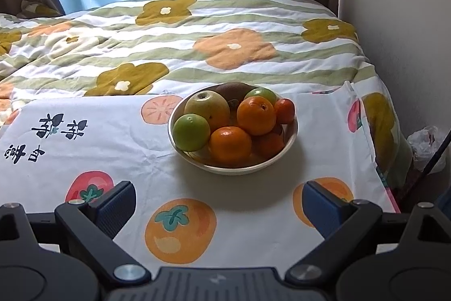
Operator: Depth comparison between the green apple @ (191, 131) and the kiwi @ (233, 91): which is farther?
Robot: kiwi
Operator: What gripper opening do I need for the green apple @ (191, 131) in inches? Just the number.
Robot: 2.1
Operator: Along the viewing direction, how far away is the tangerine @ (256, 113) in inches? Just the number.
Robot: 16.5
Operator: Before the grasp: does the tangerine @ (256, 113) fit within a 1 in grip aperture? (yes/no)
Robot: No.
